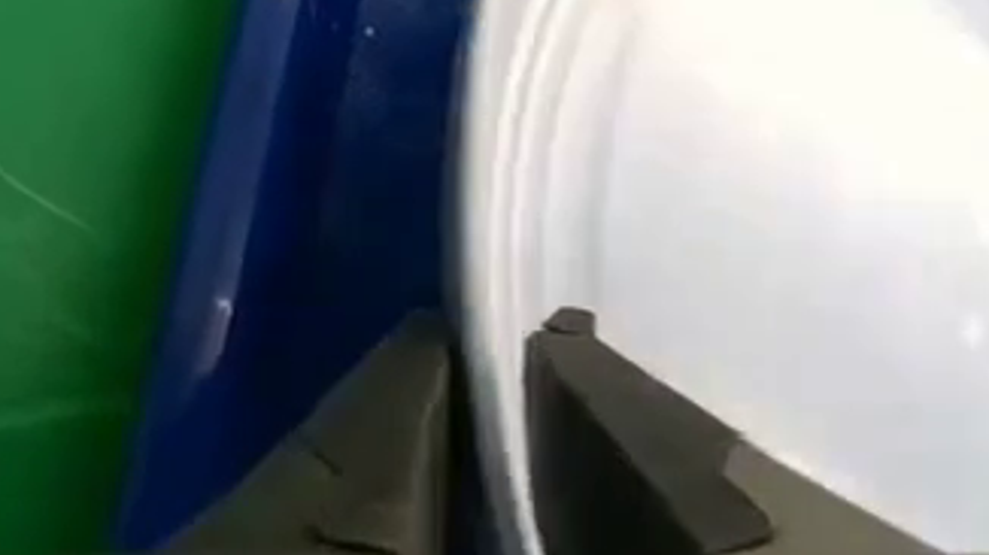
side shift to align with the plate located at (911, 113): 8.0 cm right
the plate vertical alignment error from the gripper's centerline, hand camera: 0.8 cm up
